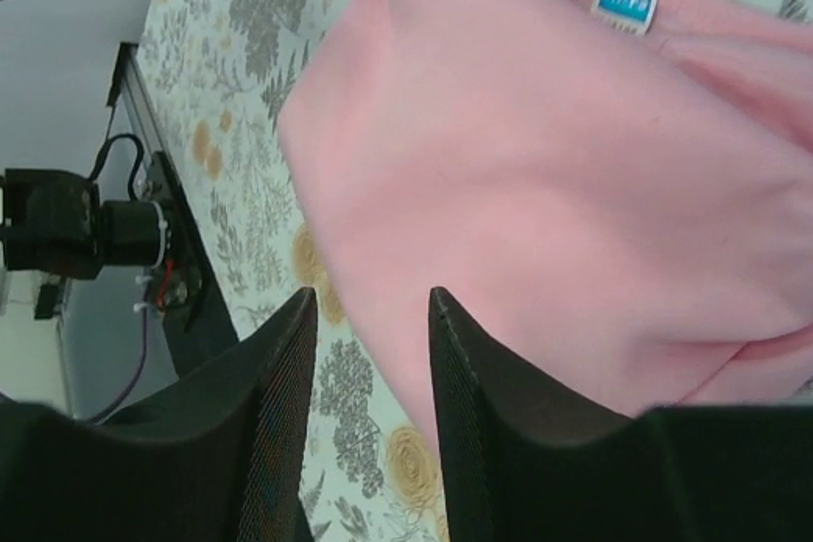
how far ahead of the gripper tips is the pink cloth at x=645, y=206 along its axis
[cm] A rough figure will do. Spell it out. five centimetres
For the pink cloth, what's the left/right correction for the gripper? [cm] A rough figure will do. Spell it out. right nine centimetres
